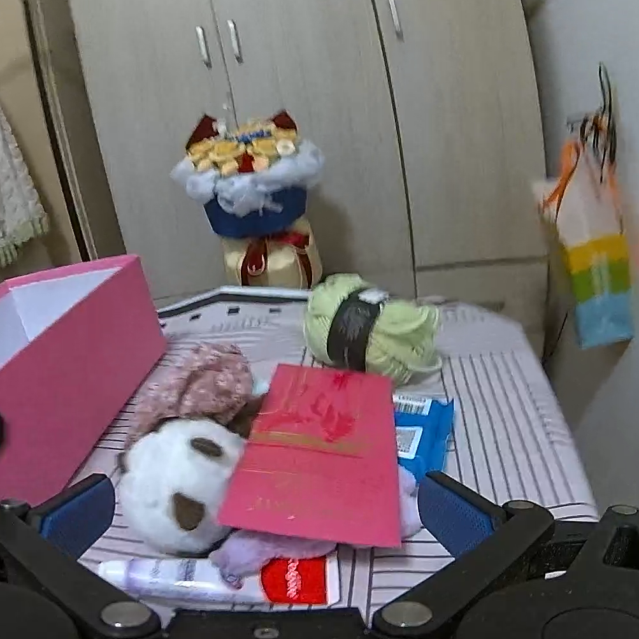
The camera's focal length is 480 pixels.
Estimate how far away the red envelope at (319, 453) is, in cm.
28.1
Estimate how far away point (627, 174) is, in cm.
53.5
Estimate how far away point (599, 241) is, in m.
0.54
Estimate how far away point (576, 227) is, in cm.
57.3
